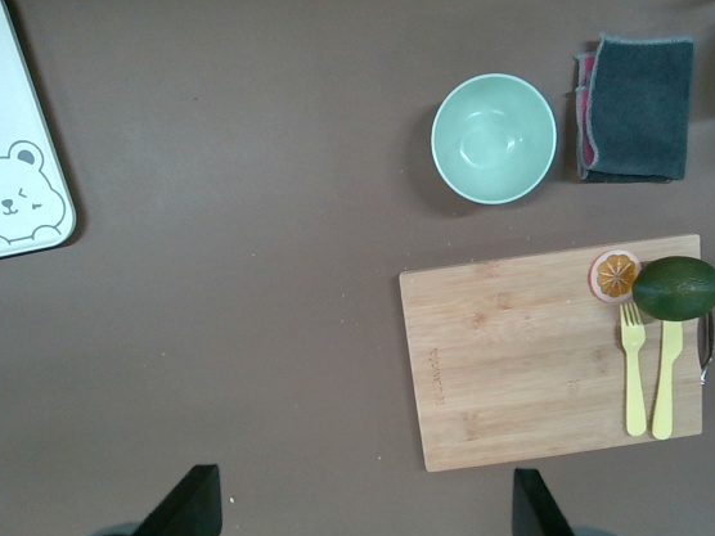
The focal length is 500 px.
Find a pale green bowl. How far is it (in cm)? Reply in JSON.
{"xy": [494, 139], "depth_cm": 51.2}
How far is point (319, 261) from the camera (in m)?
0.548
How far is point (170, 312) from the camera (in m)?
0.556
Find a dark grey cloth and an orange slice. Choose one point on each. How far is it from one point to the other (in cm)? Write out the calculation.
Dark grey cloth: pixel (637, 107), depth ≈ 50.6 cm
Orange slice: pixel (615, 274), depth ≈ 53.7 cm
Difference in the image plane ≈ 17.0 cm
Depth difference = 53.7 − 50.6 = 3.1 cm
Total distance = √(difference in the image plane² + depth difference²) = √(17.0² + 3.1²) = 17.3 cm
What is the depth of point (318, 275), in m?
0.551
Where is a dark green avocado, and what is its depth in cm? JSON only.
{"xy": [677, 287], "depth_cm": 48.7}
